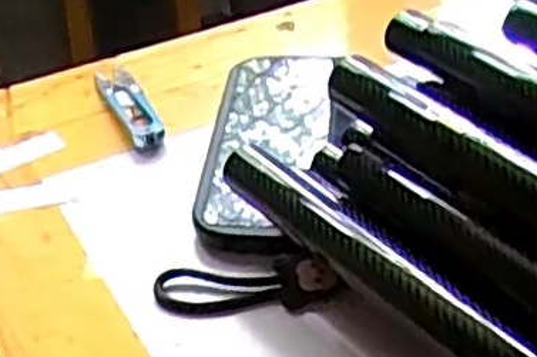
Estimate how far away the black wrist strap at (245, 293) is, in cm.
37.0
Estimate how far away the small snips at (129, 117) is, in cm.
50.3
